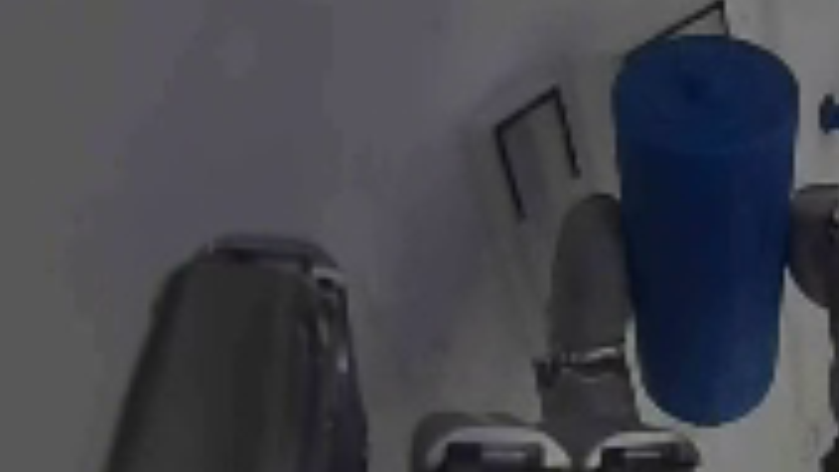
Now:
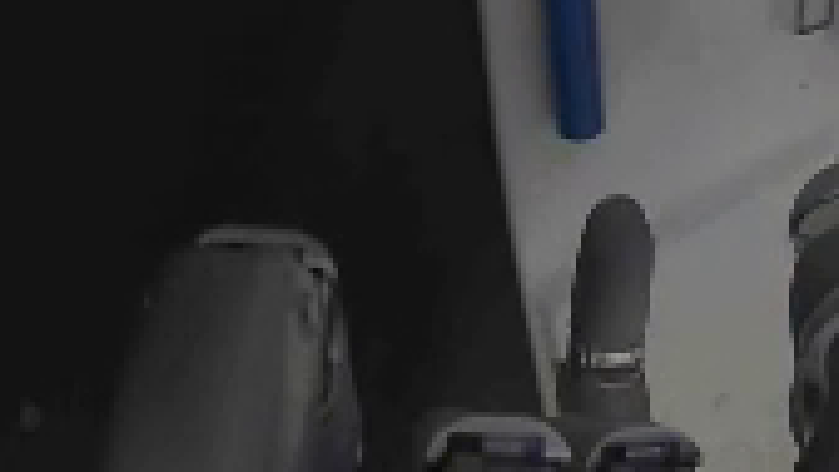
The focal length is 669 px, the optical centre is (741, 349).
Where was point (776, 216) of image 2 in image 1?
out of view
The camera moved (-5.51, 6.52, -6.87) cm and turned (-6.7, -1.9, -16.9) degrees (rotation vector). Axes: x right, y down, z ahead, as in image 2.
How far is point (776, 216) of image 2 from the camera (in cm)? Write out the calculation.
Match in image 1: out of view, so can't triangulate
Estimated depth ≈ 27.6 cm
